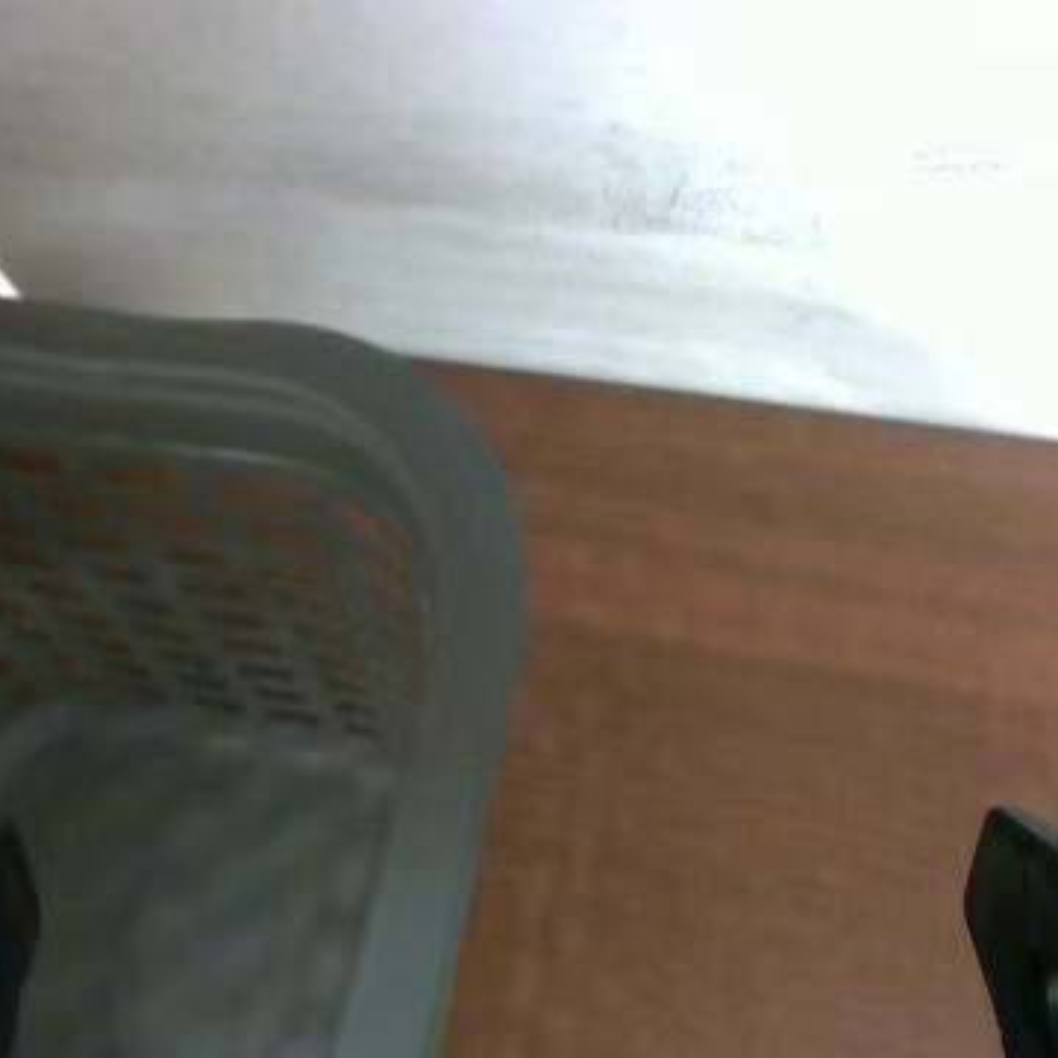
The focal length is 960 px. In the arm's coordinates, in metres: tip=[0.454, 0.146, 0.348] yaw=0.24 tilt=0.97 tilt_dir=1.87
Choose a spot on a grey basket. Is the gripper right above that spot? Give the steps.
Grey basket: pixel (51, 568)
Going straight down, the gripper lands at: (571, 1018)
Gap right in the image ≈ -0.174 m
Gap up in the image ≈ 0.132 m
Image right, in the arm's axes = (cos(yaw), sin(yaw)) = (cos(0.24), sin(0.24)) = (0.971, 0.238)
Image up, in the arm's axes = (-sin(yaw), cos(yaw)) = (-0.238, 0.971)
Move = gap right × image right + gap up × image up = -0.174 × (0.971, 0.238) + 0.132 × (-0.238, 0.971) = (-0.200, 0.087) m
Goal = tip + move = (0.454, 0.146) + (-0.200, 0.087) = (0.254, 0.233) m
Distance to move = √((-0.200)² + 0.087²) = 0.218 m
Lined up (within 0.02 m)? 0.218 ≥ 0.02, so no
